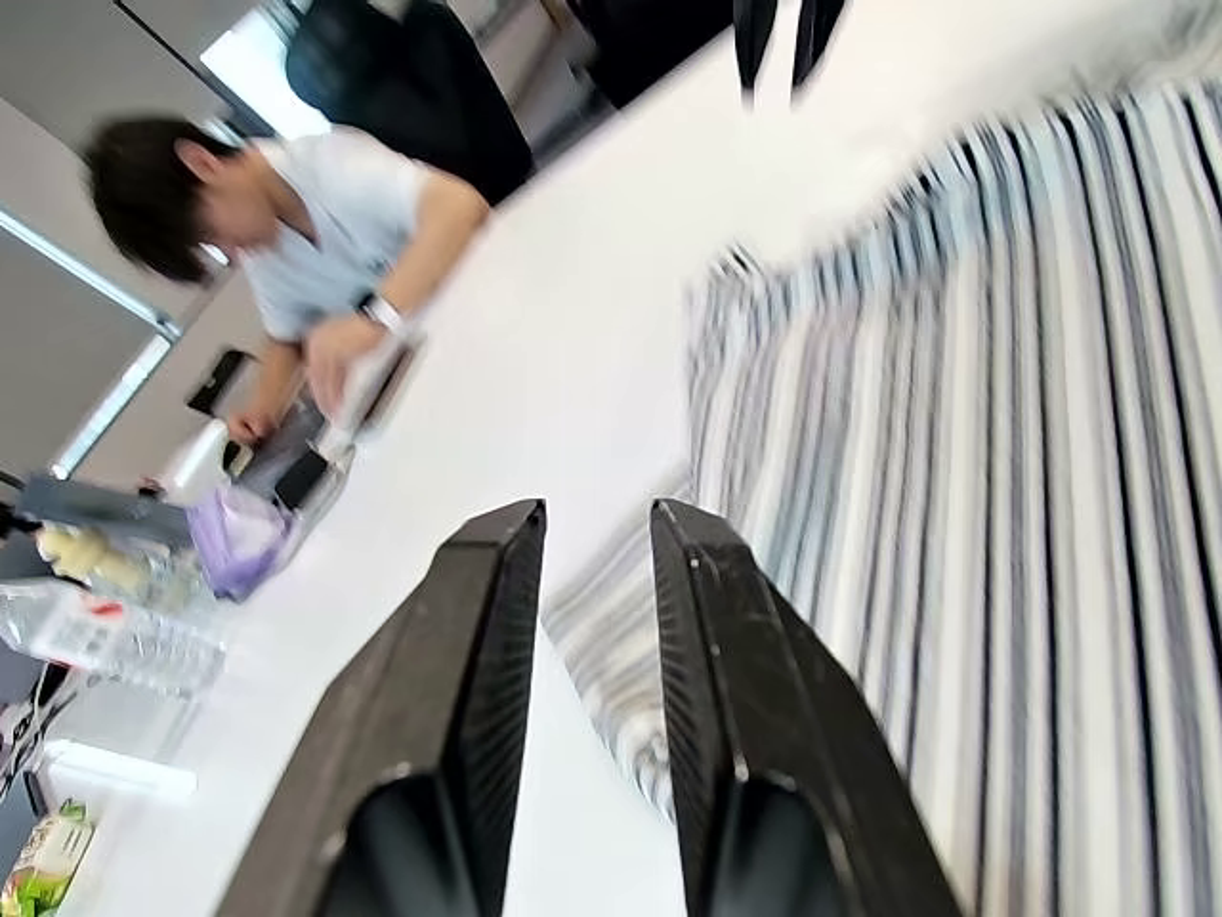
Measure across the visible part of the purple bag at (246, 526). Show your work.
Physical span ≈ 10.4 cm
Opposite edges: (203, 567), (270, 505)
Span in the image = √((270 - 203)² + (567 - 505)²) = 91 px
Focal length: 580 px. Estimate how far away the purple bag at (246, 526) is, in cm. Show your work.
Depth = focal length × physical span / span in the image = 580 × 10.4 / 91 = 66.3 cm
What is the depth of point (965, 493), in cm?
20.3
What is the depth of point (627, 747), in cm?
22.6
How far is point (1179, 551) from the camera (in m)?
0.16
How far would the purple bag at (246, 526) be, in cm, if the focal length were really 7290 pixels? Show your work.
Depth = focal length × physical span / span in the image = 7290 × 10.4 / 91 = 833.1 cm
